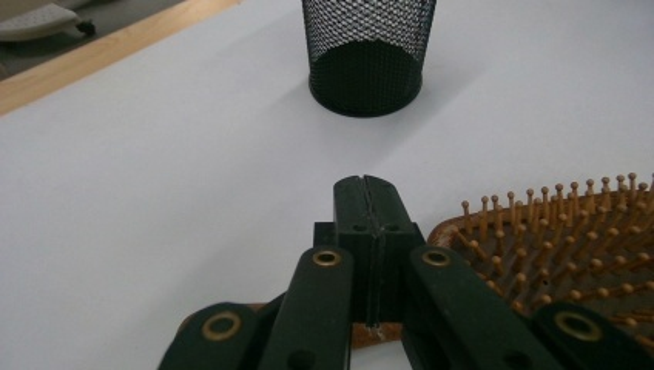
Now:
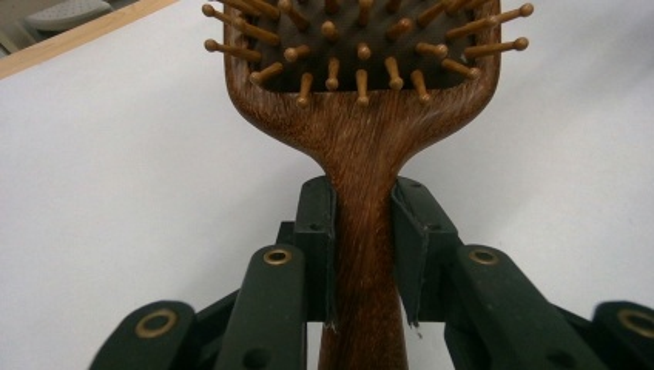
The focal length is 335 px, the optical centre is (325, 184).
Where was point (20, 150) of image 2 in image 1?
[14, 223]
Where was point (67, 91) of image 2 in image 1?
[65, 141]
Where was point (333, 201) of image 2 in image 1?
on the gripper
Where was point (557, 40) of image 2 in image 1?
[621, 78]
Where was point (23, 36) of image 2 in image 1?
out of view
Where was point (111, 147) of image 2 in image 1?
[133, 217]
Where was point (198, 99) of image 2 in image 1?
[231, 151]
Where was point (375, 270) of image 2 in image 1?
moved
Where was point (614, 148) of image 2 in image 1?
out of view
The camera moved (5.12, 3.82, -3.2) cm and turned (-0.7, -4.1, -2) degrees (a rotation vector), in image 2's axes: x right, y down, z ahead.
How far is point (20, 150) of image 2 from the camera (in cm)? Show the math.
In image 1: (14, 223)
Lens distortion: small
With the camera's turn undone = (14, 223) rotated by (0.7, 4.1, 2) degrees = (55, 207)
Parallax in y = 207 - 150 = 57 px
Pixels from centre = 207 - 184 = 23 px
Depth = (focal length * move down - pixels from centre * move ahead) / parallax = (335 * 3.82 - 23 * (-3.2)) / 57 = (1279.7 - (-73.6)) / 57 = 1353.3 / 57 = 23.7 cm
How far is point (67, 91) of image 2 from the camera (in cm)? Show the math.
In image 1: (65, 141)
Lens distortion: small
With the camera's turn undone = (65, 141) rotated by (0.7, 4.1, 2) degrees = (103, 131)
Parallax in y = 131 - 91 = 40 px
Pixels from centre = 131 - 184 = -53 px
Depth = (focal length * move down - pixels from centre * move ahead) / parallax = (335 * 3.82 - (-53) * (-3.2)) / 40 = (1279.7 - 169.6) / 40 = 1110.1 / 40 = 27.8 cm
